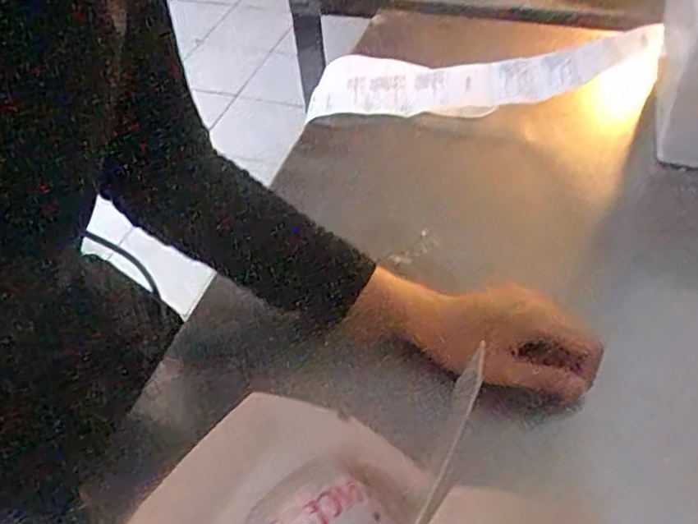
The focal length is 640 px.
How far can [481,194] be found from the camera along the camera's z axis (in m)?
0.64

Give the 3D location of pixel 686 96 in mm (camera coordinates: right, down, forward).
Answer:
(324, -159, 618)

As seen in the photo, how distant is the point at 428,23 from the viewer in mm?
1204

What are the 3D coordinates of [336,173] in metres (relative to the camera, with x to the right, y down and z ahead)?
(-0.013, -0.091, 0.663)

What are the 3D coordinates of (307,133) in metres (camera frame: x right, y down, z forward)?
(-0.045, -0.140, 0.700)

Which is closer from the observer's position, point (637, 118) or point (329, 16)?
point (637, 118)

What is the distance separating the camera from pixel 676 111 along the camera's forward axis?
63.2cm

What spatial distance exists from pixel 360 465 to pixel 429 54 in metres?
0.97

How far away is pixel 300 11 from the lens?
1.03 meters

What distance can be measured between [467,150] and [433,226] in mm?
133

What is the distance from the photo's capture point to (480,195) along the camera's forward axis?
64.1cm

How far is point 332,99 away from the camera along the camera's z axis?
719mm

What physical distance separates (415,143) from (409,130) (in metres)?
0.02

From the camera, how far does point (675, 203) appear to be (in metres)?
0.64

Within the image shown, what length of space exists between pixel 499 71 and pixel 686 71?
0.608 ft

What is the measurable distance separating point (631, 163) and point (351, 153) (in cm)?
33.2

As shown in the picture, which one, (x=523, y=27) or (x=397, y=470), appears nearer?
(x=397, y=470)

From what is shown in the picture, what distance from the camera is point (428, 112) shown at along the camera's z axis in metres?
0.70

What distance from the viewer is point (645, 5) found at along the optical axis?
760mm

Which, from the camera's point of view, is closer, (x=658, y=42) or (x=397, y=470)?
(x=397, y=470)

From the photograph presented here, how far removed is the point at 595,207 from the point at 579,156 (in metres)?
0.09

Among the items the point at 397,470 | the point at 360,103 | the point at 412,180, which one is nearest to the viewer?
the point at 397,470

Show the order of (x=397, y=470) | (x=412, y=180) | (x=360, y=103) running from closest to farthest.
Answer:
(x=397, y=470)
(x=412, y=180)
(x=360, y=103)
